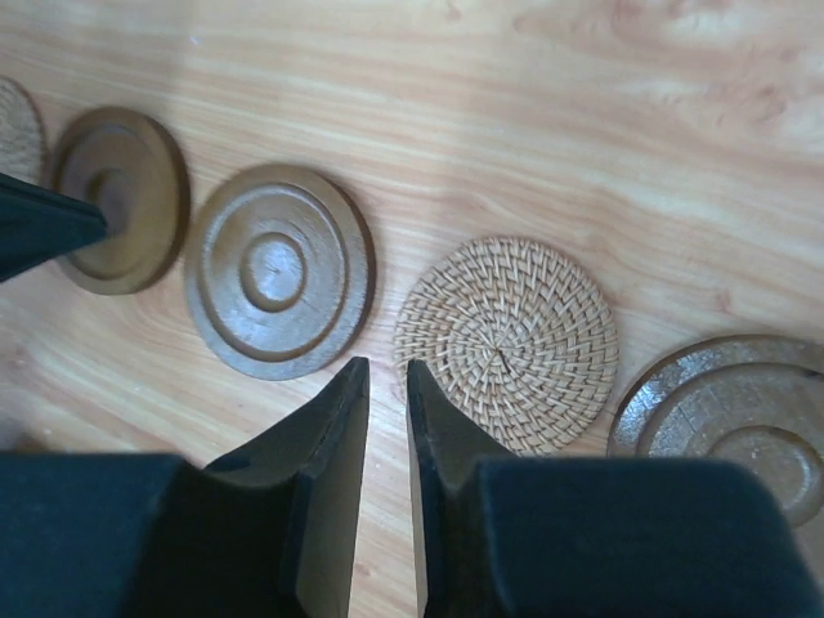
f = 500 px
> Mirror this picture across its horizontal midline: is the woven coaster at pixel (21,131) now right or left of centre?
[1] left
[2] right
1
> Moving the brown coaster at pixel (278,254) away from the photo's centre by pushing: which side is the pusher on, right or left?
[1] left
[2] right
2
